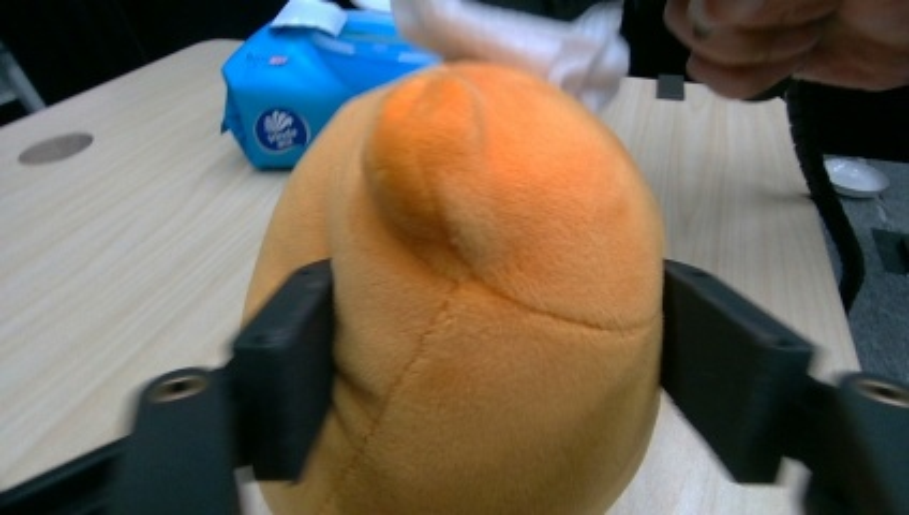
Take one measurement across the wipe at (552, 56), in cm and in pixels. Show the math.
Physical size ~ 5.2 cm
Opposite edges: (436, 53), (629, 58)
Apparent size = sqrt((629 - 436)**2 + (58 - 53)**2) = 193 px
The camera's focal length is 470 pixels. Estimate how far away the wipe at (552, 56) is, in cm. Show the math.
Distance = focal length * physical size / apparent size = 470 * 5.2 / 193 = 12.7 cm
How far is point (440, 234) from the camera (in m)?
0.07
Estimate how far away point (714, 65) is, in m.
0.17
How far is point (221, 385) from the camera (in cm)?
6.3
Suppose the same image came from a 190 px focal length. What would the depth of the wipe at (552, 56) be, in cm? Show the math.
Distance = focal length * physical size / apparent size = 190 * 5.2 / 193 = 5.1 cm
